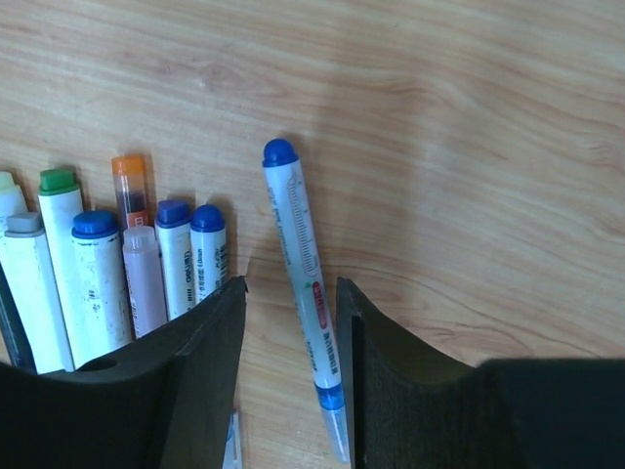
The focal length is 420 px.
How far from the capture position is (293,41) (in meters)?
0.12

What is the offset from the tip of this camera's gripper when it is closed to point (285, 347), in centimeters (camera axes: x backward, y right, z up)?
(-1.8, -0.3, -2.6)

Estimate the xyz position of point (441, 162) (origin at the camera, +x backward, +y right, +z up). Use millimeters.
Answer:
(-135, 41, 23)

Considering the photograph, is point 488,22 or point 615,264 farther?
point 615,264

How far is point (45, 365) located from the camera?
16.4 cm

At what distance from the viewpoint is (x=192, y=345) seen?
85 mm

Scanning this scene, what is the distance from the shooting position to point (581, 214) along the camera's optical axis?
0.14 meters

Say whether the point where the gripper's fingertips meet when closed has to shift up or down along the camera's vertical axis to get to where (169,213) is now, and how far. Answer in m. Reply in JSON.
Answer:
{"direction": "up", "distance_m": 0.026}

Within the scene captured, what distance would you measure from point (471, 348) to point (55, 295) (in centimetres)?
15.8

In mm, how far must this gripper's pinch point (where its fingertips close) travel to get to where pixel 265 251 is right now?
16

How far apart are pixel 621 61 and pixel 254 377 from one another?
0.17m

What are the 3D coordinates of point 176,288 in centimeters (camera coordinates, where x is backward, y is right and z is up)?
(-14.9, -4.9, -1.9)

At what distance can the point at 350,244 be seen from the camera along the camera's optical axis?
0.486 ft

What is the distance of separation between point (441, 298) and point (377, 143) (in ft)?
0.20

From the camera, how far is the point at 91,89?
13.6 cm

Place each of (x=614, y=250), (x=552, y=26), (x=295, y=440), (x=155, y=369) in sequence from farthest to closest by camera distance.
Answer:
1. (x=295, y=440)
2. (x=614, y=250)
3. (x=552, y=26)
4. (x=155, y=369)

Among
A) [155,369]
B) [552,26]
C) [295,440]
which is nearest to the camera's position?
[155,369]

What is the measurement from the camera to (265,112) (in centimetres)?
13.4

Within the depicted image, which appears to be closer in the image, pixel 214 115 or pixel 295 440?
pixel 214 115

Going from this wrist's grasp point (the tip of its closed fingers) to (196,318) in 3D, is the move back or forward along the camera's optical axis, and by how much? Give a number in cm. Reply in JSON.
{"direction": "back", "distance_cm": 4.8}

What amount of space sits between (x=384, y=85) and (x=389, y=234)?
49mm

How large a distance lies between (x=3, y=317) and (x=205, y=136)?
111 millimetres

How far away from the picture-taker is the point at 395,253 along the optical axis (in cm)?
14.8

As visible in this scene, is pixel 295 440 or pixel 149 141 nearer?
pixel 149 141

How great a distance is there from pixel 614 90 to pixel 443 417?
12.7 centimetres

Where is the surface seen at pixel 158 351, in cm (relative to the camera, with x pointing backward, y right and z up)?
(-8.1, -3.0, -2.3)

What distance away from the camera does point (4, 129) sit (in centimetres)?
14.4
